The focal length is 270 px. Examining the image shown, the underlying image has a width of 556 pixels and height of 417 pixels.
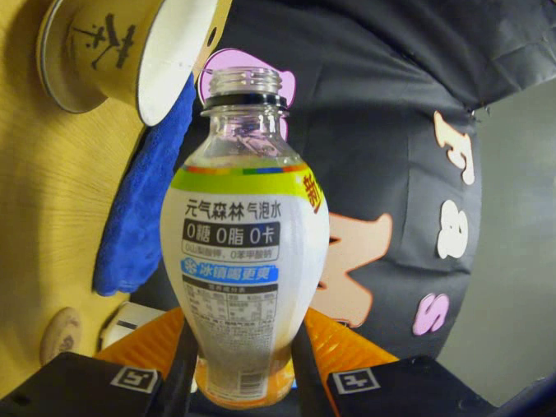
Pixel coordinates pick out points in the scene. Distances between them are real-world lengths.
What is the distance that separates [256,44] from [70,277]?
857 mm

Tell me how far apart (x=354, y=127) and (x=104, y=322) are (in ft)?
2.771

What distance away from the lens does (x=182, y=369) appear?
0.076 metres

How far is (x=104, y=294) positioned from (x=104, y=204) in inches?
4.52

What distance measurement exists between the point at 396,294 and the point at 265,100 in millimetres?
882

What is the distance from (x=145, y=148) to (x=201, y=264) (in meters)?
0.255

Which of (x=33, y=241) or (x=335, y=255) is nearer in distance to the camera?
(x=33, y=241)

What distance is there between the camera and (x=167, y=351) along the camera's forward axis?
0.087 m

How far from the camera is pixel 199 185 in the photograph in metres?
0.074

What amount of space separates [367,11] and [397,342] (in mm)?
1324

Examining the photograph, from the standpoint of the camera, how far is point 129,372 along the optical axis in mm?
62

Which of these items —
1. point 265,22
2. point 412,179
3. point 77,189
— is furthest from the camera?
point 412,179

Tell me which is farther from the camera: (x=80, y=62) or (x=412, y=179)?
(x=412, y=179)

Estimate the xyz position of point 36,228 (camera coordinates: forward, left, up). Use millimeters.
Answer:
(108, 144, -18)

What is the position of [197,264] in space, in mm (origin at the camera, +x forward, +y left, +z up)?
(74, 23, -19)

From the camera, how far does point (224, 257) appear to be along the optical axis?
0.236 feet

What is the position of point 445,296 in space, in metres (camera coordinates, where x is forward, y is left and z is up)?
(0.888, -0.711, -0.430)

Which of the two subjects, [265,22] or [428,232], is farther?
[428,232]

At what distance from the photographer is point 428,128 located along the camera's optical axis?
944 mm

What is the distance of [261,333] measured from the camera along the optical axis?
0.088 meters

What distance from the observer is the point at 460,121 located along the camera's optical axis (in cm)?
109.6

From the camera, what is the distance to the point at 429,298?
2.766 feet

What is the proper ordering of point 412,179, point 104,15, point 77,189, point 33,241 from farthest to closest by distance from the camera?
1. point 412,179
2. point 77,189
3. point 33,241
4. point 104,15
